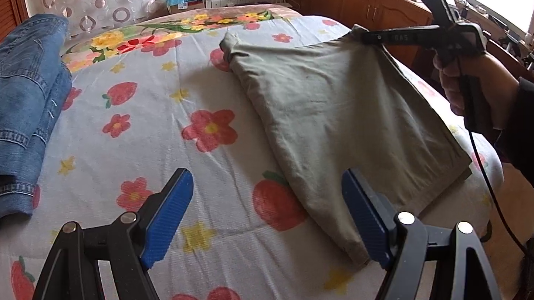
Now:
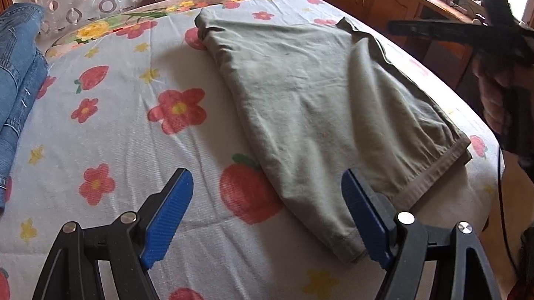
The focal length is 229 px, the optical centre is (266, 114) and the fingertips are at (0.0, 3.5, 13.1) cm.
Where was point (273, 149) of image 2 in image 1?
[297, 169]
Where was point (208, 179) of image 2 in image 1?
[242, 193]
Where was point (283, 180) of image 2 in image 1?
[306, 194]
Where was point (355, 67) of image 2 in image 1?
[369, 89]
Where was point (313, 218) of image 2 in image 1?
[332, 227]
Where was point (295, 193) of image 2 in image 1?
[317, 206]
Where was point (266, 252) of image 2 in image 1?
[293, 254]
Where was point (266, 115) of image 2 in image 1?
[290, 138]
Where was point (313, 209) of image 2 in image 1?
[333, 220]
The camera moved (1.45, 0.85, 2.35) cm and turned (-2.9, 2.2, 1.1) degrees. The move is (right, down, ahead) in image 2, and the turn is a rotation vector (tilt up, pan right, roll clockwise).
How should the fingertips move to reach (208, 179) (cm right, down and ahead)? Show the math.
Match in image 1: (242, 193)
Lens distortion: too large to triangulate
Estimated depth ≈ 14.2 cm
Right of the camera ≈ -3.8 cm
Down from the camera ≈ 4.2 cm
Offset = (right, down, depth) - fingertips = (-3.8, 4.2, 14.2) - (0.0, 3.5, 13.1) = (-3.8, 0.7, 1.1) cm
Would the fingertips close on that exact spot? maybe
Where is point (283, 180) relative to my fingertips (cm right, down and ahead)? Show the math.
Match in image 1: (306, 194)
Lens distortion: too large to triangulate
Estimated depth ≈ 13.3 cm
Right of the camera ≈ 1.0 cm
Down from the camera ≈ 4.0 cm
Offset = (right, down, depth) - fingertips = (1.0, 4.0, 13.3) - (0.0, 3.5, 13.1) = (1.0, 0.5, 0.2) cm
Would the fingertips close on that exact spot? yes
